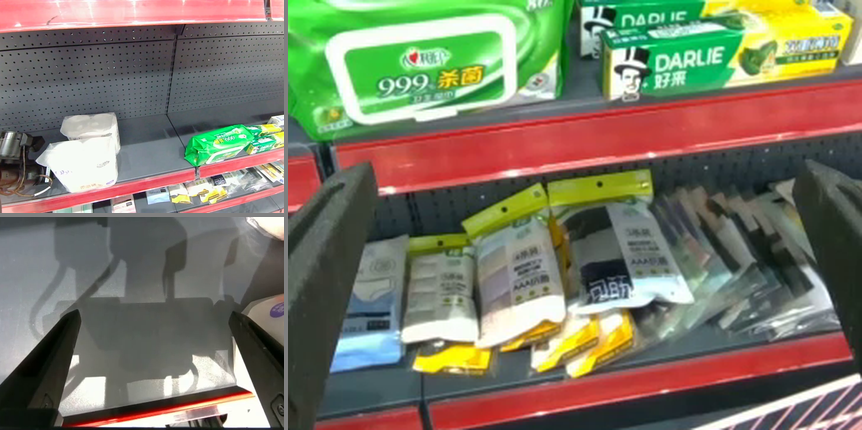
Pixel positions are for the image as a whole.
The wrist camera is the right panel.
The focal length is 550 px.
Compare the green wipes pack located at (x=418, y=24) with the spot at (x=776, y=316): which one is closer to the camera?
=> The green wipes pack located at (x=418, y=24).
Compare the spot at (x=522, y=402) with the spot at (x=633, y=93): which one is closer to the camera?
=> The spot at (x=633, y=93).
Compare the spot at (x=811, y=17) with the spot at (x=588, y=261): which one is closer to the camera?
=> The spot at (x=811, y=17).
